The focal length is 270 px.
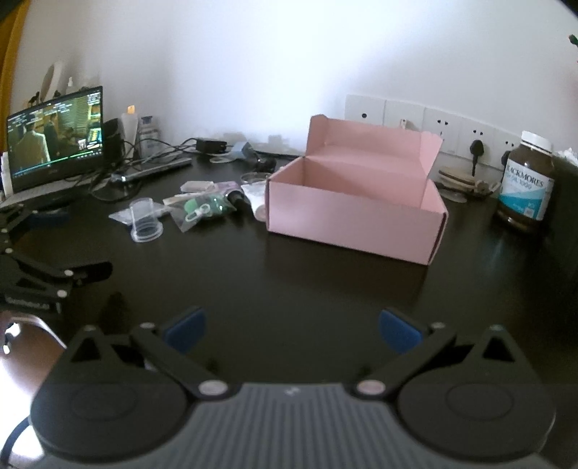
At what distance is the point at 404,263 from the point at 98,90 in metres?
0.79

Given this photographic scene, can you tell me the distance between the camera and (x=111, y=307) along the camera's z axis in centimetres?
17.6

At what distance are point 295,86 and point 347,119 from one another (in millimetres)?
140

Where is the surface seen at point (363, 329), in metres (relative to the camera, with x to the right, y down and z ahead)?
(0.051, 0.059, 0.176)

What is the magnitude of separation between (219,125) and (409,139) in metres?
0.47

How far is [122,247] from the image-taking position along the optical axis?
0.809 ft

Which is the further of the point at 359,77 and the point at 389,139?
the point at 359,77

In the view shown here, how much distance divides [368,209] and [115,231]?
286 millimetres

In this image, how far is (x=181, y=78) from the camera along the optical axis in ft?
1.93

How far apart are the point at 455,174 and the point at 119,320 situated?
1.839 feet

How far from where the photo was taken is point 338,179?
342 millimetres

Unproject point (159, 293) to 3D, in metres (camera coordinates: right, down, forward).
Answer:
(-0.106, 0.038, 0.196)

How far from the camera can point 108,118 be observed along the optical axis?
73.0 centimetres

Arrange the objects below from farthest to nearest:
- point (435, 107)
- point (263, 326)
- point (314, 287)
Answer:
point (435, 107)
point (314, 287)
point (263, 326)

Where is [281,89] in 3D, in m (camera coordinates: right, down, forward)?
(-0.020, -0.357, 0.535)

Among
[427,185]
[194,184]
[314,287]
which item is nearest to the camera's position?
[314,287]

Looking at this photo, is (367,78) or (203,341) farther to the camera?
(367,78)

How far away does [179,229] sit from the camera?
0.28 metres

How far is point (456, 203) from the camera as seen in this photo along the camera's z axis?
394 millimetres

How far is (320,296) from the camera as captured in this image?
0.671ft

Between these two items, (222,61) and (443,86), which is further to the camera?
(222,61)

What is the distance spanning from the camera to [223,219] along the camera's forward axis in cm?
30.2

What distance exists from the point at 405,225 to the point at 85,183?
638 millimetres
